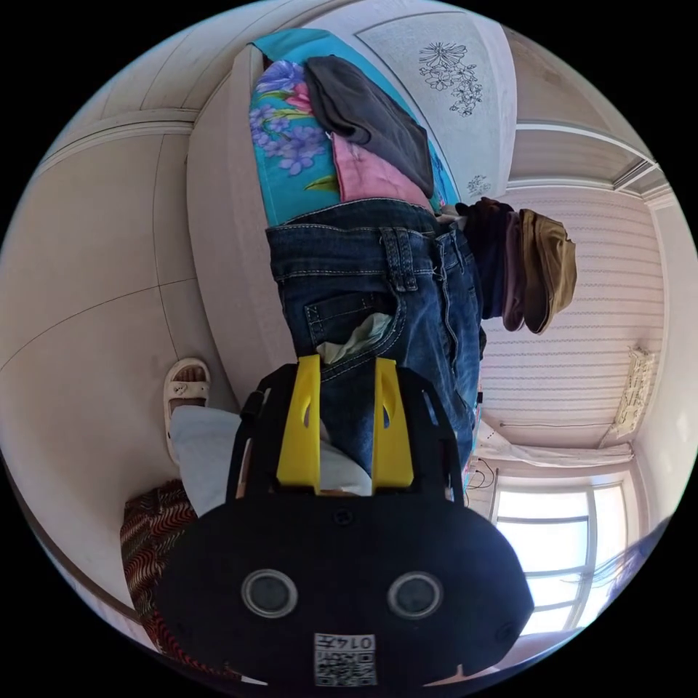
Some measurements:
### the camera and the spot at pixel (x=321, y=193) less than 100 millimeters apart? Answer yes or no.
no

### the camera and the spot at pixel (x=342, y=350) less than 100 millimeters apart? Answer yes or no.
no

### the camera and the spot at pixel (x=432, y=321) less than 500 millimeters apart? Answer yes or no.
yes

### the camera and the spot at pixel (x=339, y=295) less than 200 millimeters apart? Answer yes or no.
yes

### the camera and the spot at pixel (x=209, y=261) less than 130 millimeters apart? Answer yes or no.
no

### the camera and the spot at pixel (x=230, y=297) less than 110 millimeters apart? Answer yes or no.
no

